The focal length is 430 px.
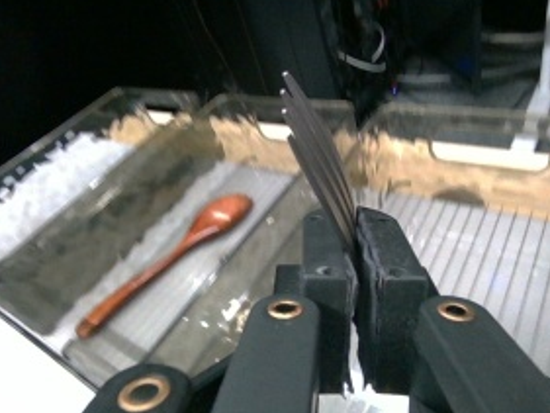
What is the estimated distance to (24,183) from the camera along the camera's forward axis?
1.532ft

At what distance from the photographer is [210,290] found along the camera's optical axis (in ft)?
0.802

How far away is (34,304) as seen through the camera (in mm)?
351

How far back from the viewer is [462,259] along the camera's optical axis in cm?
28.5

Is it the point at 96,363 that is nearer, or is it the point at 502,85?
the point at 96,363

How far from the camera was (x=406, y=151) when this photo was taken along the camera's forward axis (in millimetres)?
331

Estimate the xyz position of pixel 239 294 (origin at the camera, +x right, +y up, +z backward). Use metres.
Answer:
(-0.021, -0.054, -0.264)

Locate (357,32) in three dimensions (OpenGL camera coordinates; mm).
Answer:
(302, 637, -1539)

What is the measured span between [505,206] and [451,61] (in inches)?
52.32

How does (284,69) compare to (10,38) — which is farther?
(284,69)

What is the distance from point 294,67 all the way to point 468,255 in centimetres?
122.4

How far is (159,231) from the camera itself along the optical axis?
0.404m

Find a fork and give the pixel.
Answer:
(316, 151)

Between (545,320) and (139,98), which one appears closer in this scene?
(545,320)

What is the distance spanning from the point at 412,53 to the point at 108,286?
1.649 m

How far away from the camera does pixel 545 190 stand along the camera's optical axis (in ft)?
0.937

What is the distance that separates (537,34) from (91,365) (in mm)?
1909

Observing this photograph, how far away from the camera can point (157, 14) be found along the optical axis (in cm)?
132.3
